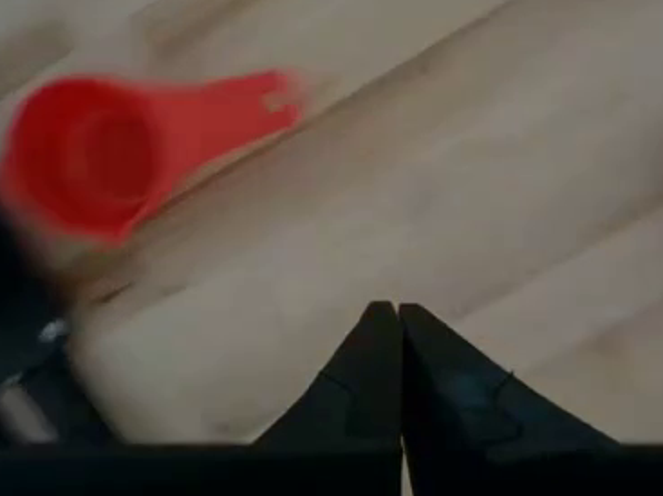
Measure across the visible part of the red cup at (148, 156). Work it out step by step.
True span ≈ 6.1 cm
Edge pixels: (146, 82), (150, 214)
Span in the image = √((150 - 146)² + (214 - 82)²) = 132 px
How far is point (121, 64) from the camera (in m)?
0.310
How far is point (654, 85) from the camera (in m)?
0.310
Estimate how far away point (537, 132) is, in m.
0.314
